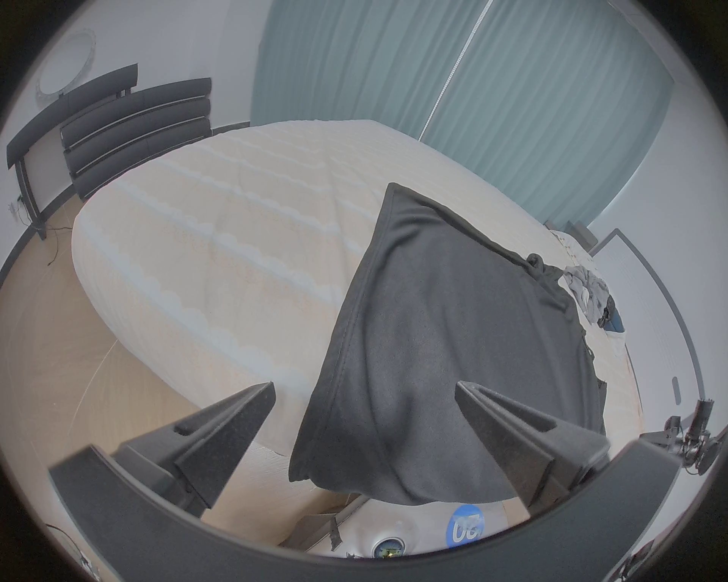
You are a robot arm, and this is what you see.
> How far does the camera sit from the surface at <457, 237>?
Roughly 30.5 cm.
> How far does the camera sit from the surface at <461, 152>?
Roughly 121.6 cm.
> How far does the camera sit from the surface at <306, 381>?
Roughly 12.6 cm.
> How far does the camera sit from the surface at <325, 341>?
Roughly 14.7 cm.
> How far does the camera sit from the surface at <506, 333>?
Roughly 21.5 cm.
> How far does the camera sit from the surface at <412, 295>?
Roughly 19.5 cm.
